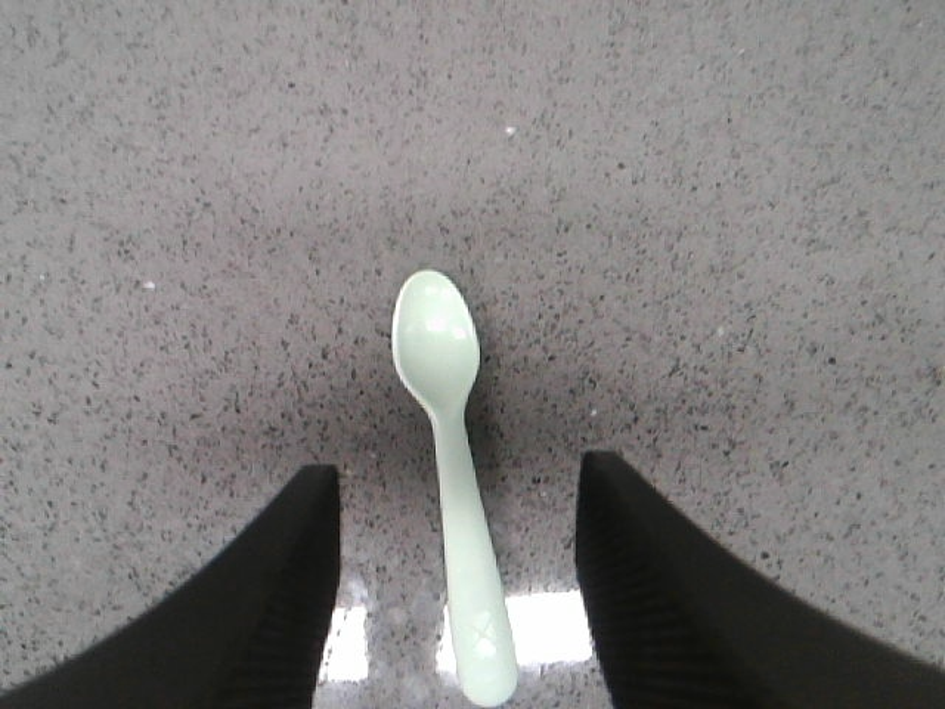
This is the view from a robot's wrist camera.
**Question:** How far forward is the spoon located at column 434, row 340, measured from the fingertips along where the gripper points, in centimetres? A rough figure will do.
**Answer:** About 16 centimetres, forward only.

